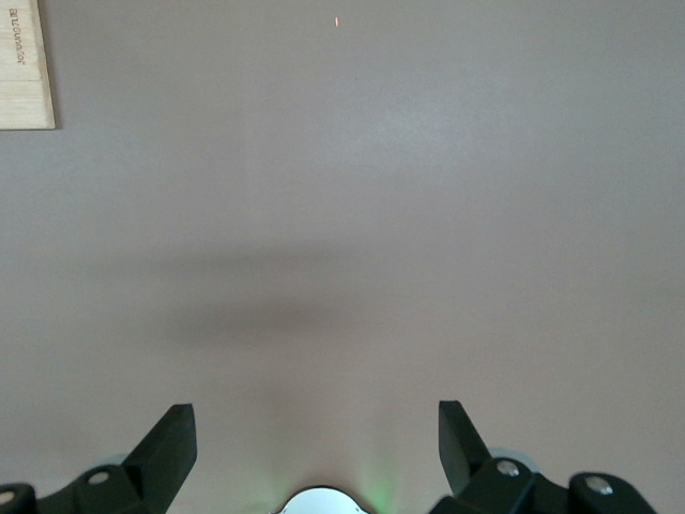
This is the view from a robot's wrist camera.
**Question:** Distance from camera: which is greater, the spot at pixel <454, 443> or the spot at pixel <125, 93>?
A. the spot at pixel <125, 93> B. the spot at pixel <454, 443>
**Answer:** A

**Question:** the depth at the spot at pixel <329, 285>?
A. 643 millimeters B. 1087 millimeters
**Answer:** A

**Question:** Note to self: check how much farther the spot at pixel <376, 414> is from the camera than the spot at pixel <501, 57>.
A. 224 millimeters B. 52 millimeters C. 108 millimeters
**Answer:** C

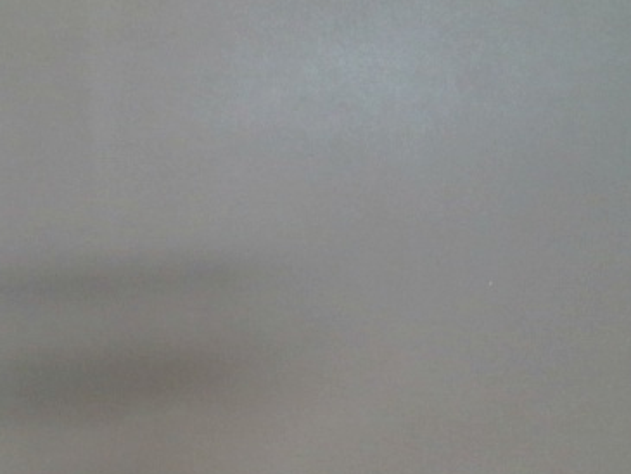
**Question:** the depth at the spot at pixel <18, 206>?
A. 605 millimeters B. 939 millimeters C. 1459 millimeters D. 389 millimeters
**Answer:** A

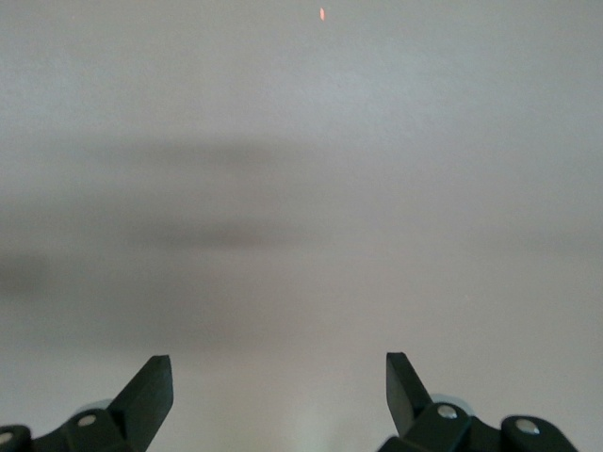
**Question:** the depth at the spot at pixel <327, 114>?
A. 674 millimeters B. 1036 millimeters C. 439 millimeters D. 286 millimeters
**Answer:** C

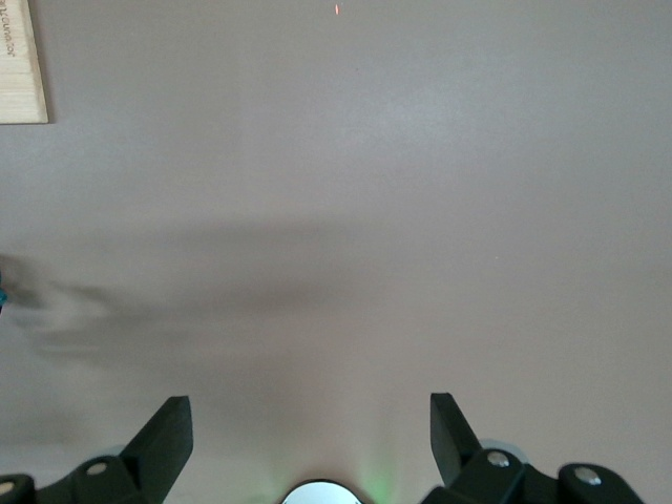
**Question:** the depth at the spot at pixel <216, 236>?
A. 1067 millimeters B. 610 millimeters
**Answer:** B

